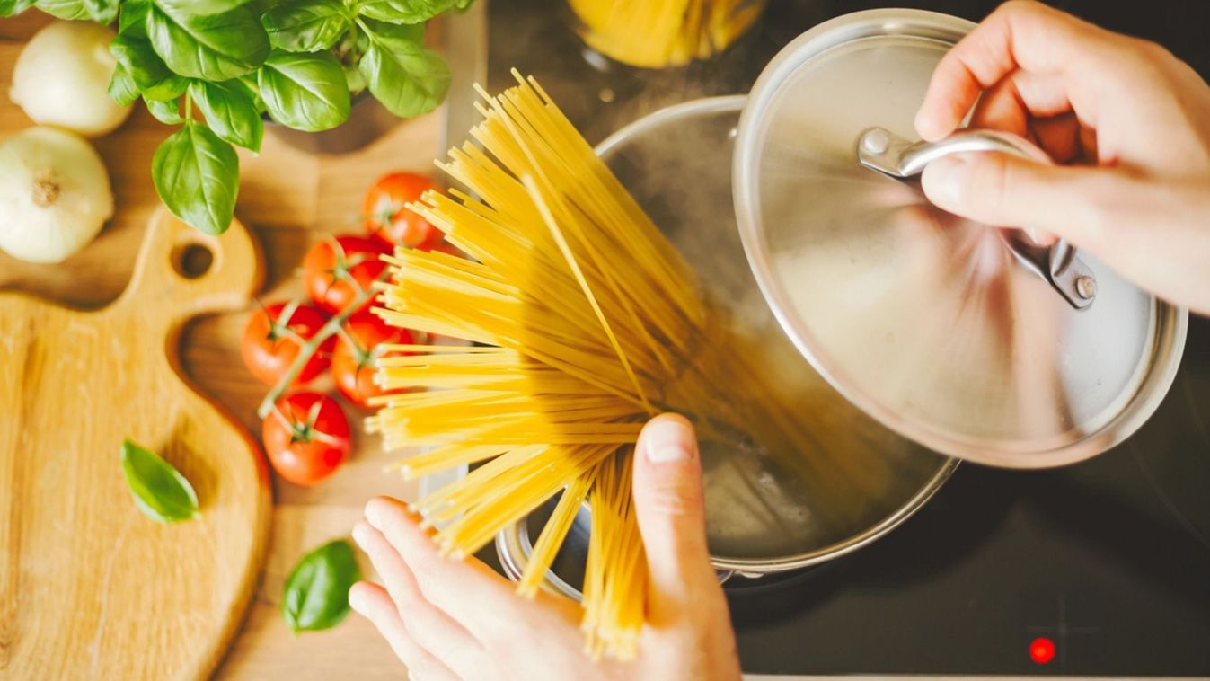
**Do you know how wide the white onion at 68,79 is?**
About 6.4cm.

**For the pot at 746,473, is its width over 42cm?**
Nope.

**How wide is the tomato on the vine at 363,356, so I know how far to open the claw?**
About 4.6cm.

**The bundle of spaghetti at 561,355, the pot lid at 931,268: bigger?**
The bundle of spaghetti.

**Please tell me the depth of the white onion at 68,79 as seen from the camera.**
About 53.5cm.

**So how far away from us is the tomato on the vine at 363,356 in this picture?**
About 52.3cm.

